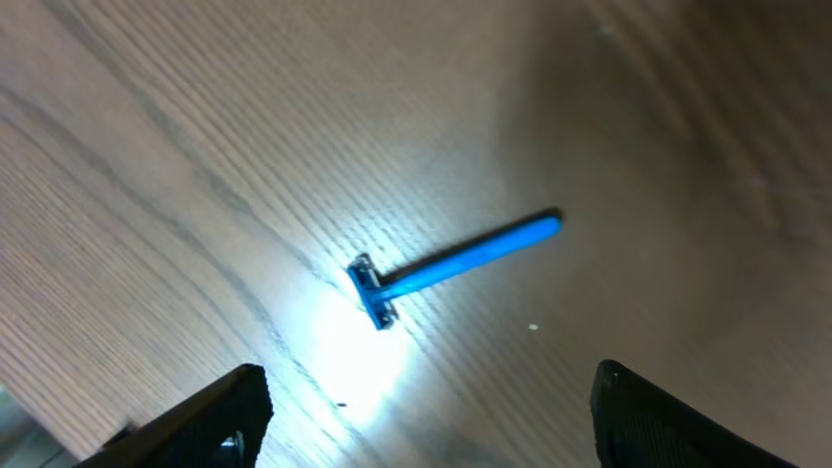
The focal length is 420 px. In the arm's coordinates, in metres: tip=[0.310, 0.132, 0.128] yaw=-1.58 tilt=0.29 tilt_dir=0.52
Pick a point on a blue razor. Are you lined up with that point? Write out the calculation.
Blue razor: at (447, 265)
Spot straight below the gripper: (457, 246)
Error right in the picture ≈ -0.005 m
Error up in the picture ≈ -0.009 m
Picture right, in the arm's axes = (cos(yaw), sin(yaw)) = (cos(-1.58), sin(-1.58)) = (-0.009, -1.000)
Picture up, in the arm's axes = (-sin(yaw), cos(yaw)) = (1.000, -0.009)
Move = error right * picture right + error up * picture up = -0.005 * (-0.009, -1.000) + (-0.009) * (1.000, -0.009) = (-0.009, 0.005) m
Goal = tip + move = (0.310, 0.132) + (-0.009, 0.005) = (0.301, 0.137) m
Distance to move = sqrt((-0.009)^2 + 0.005^2) = 0.010 m
Lined up (within 0.02 m)? 0.010 < 0.02, so yes
